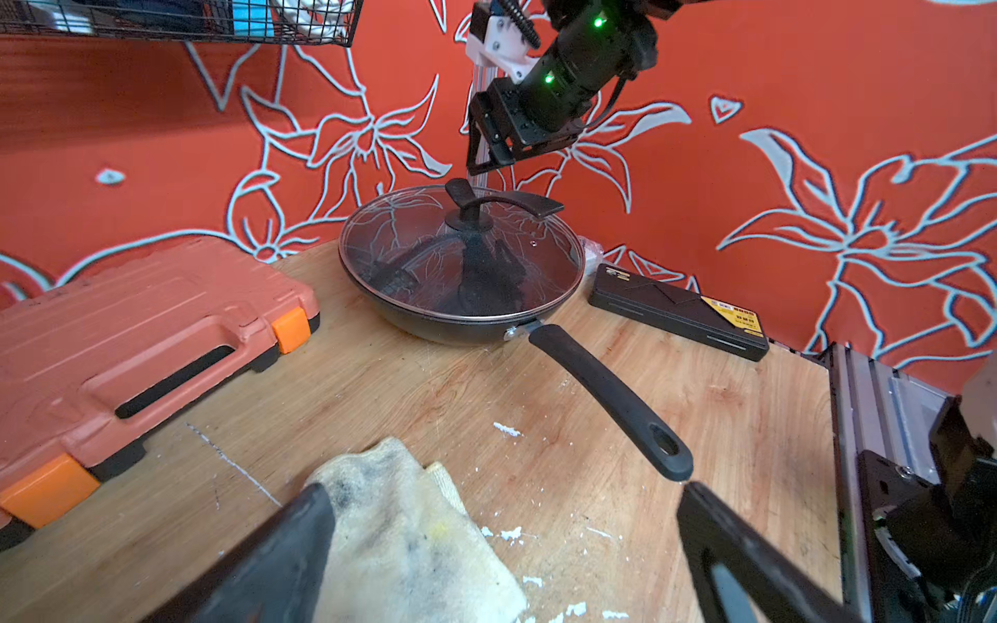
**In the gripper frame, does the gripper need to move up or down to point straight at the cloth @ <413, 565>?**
down

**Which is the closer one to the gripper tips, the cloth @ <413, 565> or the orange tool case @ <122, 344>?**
the cloth

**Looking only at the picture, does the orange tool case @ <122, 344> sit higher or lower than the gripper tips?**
higher

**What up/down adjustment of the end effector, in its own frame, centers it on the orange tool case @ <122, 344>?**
down by 7.9 cm

